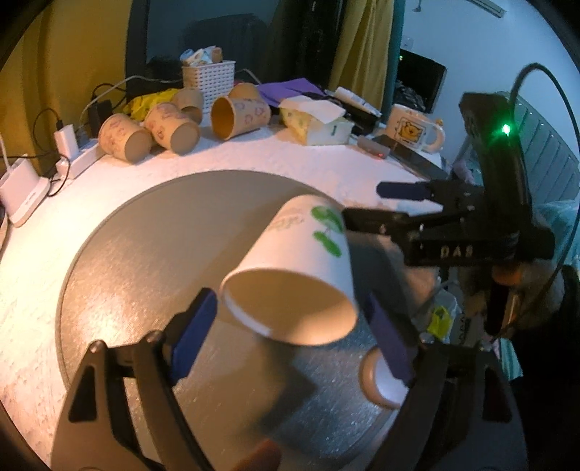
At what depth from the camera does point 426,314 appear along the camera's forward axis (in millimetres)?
159

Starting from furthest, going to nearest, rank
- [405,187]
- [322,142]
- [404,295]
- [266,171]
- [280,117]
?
[280,117], [322,142], [266,171], [405,187], [404,295]

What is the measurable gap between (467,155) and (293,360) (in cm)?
232.4

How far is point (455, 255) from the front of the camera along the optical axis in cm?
9.7

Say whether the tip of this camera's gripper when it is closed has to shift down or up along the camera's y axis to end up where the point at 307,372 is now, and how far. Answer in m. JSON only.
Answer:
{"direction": "down", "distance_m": 0.053}

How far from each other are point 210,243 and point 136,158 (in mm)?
212

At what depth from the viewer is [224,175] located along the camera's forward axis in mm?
251

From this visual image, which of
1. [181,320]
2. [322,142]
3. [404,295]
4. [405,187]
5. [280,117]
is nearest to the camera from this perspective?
[181,320]

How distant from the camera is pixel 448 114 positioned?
1.39m

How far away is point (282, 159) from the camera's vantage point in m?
0.29

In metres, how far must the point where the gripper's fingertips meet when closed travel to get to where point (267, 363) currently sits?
0.05

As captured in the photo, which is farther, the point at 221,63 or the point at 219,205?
the point at 221,63

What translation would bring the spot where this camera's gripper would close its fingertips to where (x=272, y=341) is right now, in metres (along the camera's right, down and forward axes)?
(-0.010, 0.035, 0.002)

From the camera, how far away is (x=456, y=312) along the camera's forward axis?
1.762ft

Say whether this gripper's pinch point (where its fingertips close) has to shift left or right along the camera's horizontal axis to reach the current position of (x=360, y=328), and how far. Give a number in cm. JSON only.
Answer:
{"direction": "right", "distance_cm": 5.3}

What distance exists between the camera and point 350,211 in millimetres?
158

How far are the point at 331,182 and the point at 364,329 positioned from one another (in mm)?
186

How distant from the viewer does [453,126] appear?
1449mm

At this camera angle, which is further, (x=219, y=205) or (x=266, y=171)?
(x=266, y=171)

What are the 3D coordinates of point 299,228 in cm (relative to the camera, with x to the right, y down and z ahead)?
(0.6, -0.3, 11.3)

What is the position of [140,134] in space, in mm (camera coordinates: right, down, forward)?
(-211, -142, 242)

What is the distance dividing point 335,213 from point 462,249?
85 millimetres

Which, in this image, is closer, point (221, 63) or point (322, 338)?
point (322, 338)

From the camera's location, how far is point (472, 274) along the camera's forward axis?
0.13 m

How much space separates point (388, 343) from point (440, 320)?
2.132 ft

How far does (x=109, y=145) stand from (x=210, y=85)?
254 mm

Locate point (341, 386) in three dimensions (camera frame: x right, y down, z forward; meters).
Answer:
(0.034, 0.098, 0.115)
